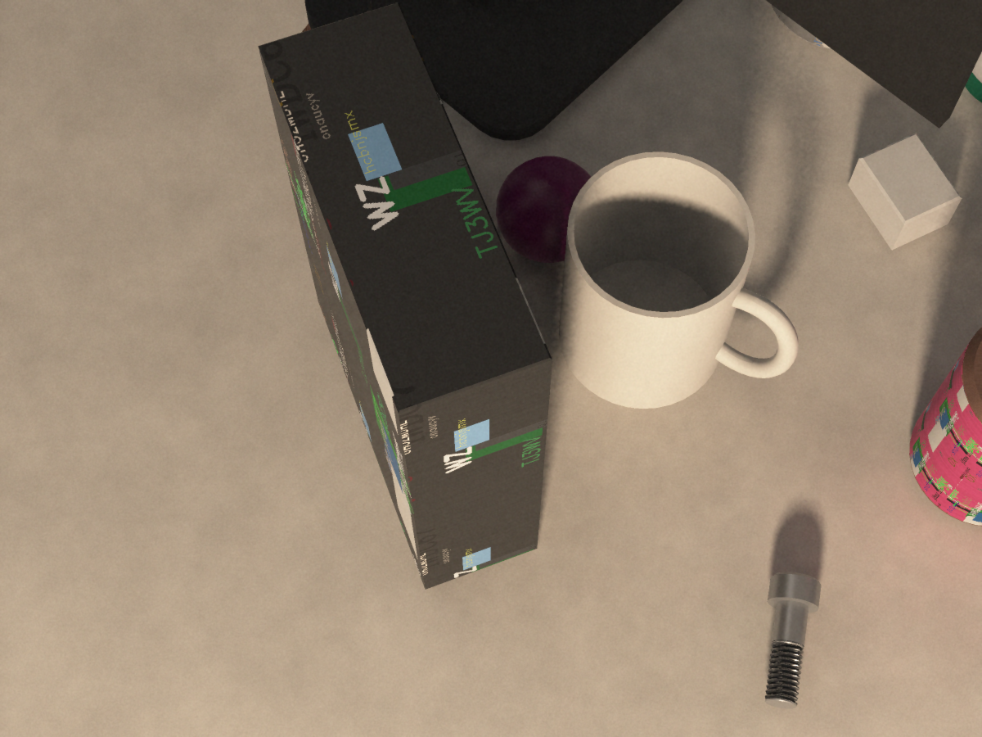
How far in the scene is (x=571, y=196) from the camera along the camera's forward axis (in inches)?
32.37

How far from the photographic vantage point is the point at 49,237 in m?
0.874

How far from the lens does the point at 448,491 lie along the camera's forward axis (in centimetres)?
67.4

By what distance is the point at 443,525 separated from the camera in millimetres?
713

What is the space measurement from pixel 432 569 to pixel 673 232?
0.217 meters

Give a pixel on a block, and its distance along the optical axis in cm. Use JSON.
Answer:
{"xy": [904, 191], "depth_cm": 84.9}

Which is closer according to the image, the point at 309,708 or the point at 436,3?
the point at 309,708

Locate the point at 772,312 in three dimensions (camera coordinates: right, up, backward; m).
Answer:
(0.132, 0.026, -0.749)

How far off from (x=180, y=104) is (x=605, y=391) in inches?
11.76

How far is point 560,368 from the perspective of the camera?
843 millimetres

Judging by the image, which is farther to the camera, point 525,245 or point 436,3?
point 436,3

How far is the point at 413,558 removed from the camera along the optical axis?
2.630 feet

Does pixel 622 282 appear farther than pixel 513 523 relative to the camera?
Yes

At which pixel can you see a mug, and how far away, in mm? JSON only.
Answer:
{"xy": [660, 263], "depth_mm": 863}

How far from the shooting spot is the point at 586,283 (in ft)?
2.427

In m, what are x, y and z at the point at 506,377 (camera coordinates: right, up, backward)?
(0.006, -0.003, -0.584)

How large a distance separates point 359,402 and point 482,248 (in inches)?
8.46

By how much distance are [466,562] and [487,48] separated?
1.009 feet

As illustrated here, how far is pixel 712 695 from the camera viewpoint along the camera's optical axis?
774 millimetres
